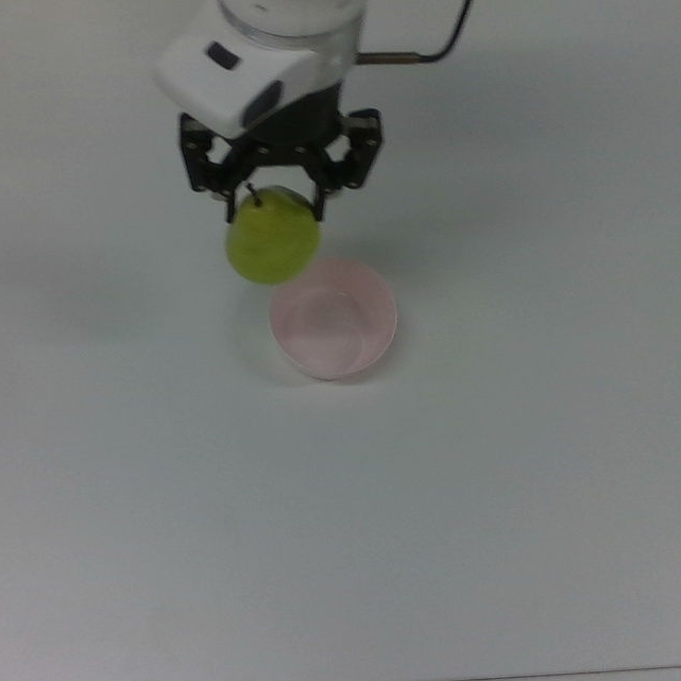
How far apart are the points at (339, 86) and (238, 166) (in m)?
0.105
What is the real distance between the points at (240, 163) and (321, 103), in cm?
9.6
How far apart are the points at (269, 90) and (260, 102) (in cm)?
0.8
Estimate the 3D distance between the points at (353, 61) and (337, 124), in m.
0.074
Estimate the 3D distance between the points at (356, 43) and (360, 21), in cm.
1.5
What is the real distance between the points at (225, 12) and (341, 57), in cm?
7.2
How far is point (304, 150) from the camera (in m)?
0.641
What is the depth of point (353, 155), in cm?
67.8
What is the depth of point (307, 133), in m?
0.602
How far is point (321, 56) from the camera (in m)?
0.536
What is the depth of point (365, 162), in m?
0.666
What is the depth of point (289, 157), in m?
0.659
